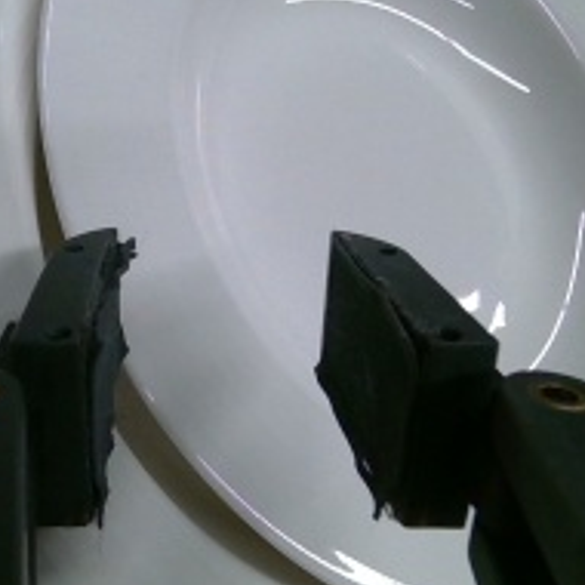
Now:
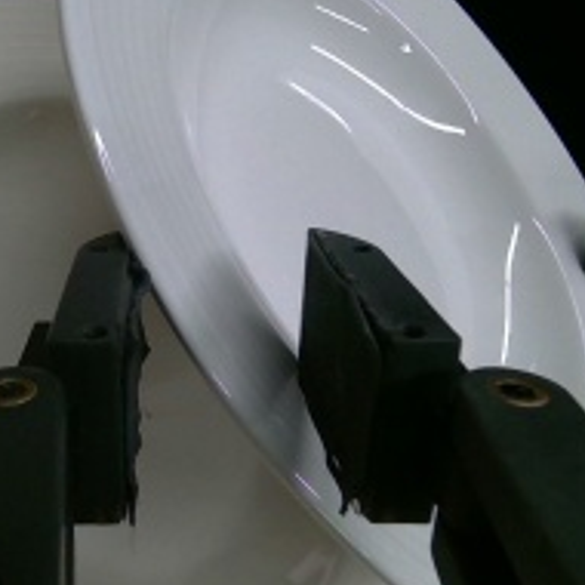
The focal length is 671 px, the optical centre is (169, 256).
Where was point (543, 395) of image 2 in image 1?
on the gripper
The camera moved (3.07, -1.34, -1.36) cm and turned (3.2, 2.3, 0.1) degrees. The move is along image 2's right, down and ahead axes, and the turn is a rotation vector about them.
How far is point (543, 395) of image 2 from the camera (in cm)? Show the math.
Match in image 1: it moves with the camera, so can't triangulate
Estimated depth ≈ 6.9 cm
